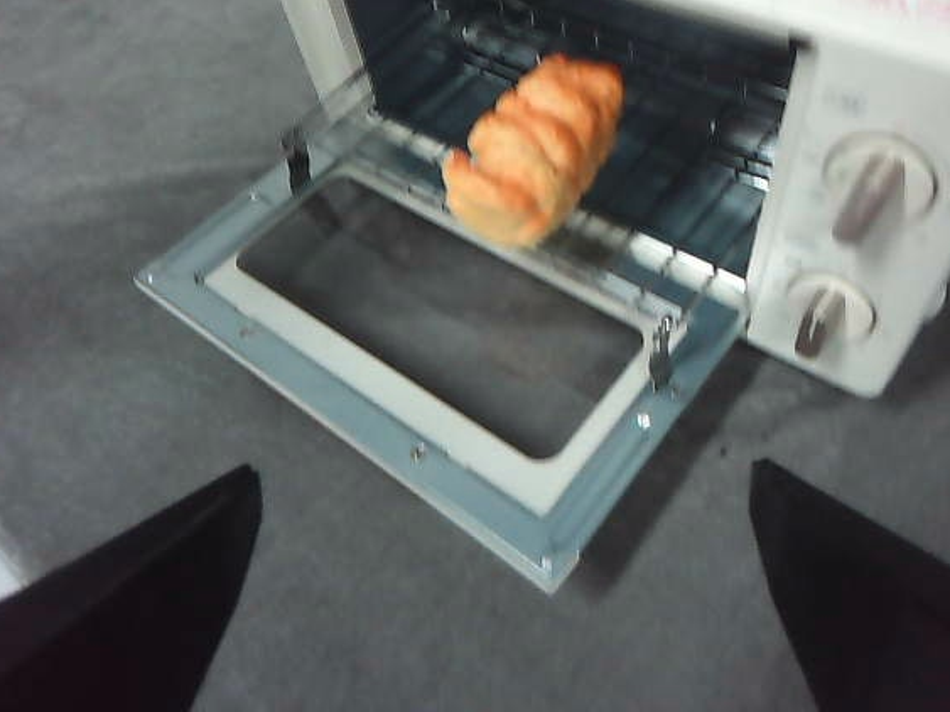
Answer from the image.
### Starting above the bread at (535, 149), does the gripper need to move left in the image to reach the oven at (896, 73)?
No

### To separate the bread at (535, 149) from the oven at (896, 73) by inserting the gripper between them, on which side of the oven at (896, 73) does it enter in the image, left or right?
Left

### If the camera focused exactly on the bread at (535, 149), would the oven at (896, 73) be blurred because it lies in front of the focus or behind the focus?
In front of the focus

